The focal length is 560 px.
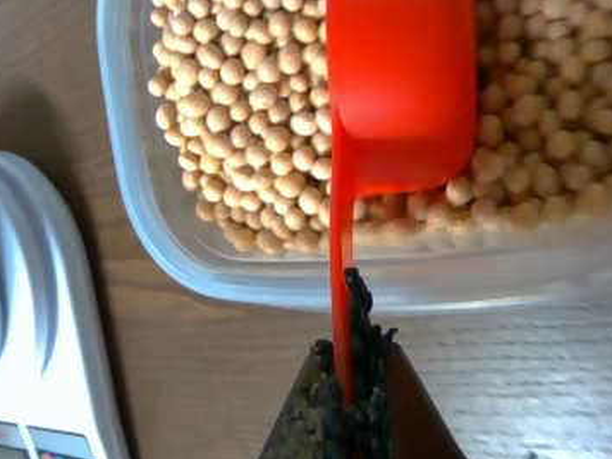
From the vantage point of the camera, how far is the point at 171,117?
17.0cm

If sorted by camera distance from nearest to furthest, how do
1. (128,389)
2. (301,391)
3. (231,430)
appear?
(301,391)
(231,430)
(128,389)

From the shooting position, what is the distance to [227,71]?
0.506 ft

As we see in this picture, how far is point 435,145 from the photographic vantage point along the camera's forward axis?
0.379 feet

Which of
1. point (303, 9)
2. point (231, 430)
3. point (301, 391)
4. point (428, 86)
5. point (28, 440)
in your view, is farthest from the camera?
point (28, 440)

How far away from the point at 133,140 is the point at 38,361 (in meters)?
0.187

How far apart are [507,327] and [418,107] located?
3.96 inches

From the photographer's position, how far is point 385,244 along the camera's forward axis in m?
0.135

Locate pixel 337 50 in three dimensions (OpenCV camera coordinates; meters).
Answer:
(0.006, -0.035, 0.108)

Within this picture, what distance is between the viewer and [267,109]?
153 millimetres

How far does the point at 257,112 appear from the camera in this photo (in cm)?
15.4

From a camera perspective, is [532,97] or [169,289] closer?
[532,97]

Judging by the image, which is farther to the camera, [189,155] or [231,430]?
[231,430]

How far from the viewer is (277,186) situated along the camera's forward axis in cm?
15.2

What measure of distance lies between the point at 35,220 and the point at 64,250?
21 mm

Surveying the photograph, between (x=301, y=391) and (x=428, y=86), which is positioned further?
(x=428, y=86)

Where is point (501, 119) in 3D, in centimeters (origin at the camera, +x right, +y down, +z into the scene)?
(4.5, -2.5, 12.5)

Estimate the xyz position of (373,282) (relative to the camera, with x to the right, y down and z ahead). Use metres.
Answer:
(0.015, 0.012, 0.125)

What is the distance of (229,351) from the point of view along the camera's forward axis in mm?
262

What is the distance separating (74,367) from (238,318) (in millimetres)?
104

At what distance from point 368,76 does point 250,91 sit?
0.056 metres

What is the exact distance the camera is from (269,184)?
154mm
